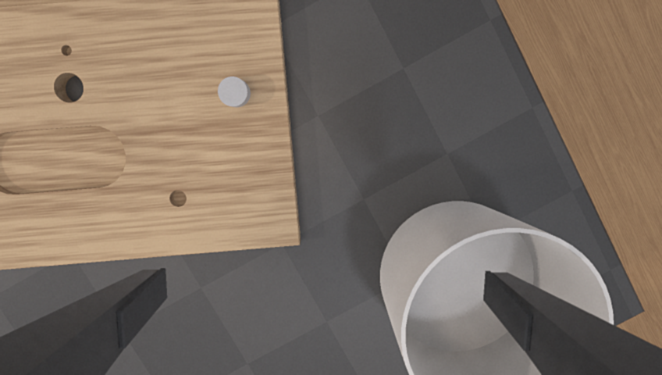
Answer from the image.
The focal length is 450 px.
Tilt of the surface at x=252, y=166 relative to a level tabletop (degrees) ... 0°
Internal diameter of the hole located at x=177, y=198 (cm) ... 1 cm
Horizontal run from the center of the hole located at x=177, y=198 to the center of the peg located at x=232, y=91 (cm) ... 6 cm
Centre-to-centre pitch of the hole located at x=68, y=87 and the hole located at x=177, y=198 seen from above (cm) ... 8 cm
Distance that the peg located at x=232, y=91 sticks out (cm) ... 1 cm
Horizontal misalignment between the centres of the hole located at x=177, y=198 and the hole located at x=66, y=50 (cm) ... 9 cm
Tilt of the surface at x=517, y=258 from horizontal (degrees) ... 0°
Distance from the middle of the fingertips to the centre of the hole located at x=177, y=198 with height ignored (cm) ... 8 cm
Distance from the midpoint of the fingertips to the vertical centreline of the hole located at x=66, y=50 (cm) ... 16 cm
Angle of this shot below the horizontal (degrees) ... 83°
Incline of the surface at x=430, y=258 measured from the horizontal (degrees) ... 89°
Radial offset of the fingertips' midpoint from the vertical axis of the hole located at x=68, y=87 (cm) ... 15 cm
